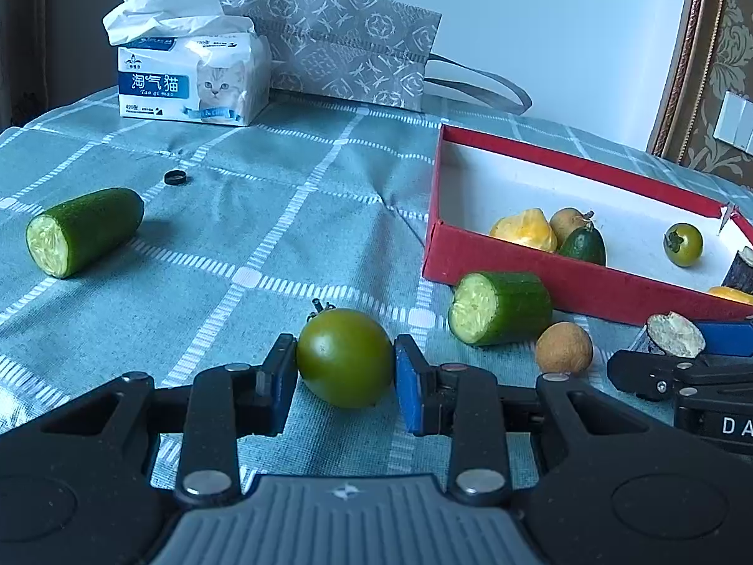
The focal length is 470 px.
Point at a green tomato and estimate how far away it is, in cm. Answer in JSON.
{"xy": [345, 358], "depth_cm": 14.0}
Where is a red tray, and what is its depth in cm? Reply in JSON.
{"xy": [568, 283], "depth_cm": 22.4}
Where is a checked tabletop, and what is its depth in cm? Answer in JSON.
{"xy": [226, 205], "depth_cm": 28.6}
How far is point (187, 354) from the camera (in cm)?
18.0
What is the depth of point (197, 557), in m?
0.04
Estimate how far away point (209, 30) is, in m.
0.38
